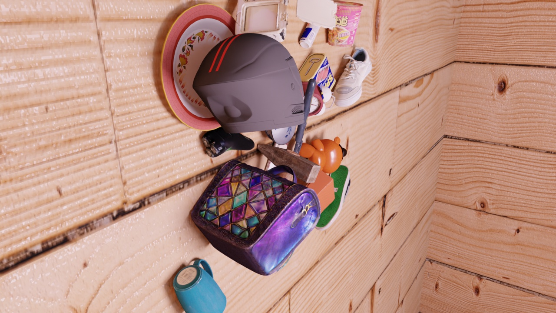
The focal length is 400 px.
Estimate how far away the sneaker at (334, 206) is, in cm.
128.2
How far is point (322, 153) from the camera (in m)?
1.096
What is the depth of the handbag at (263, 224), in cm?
82.6
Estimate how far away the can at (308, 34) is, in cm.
101.4
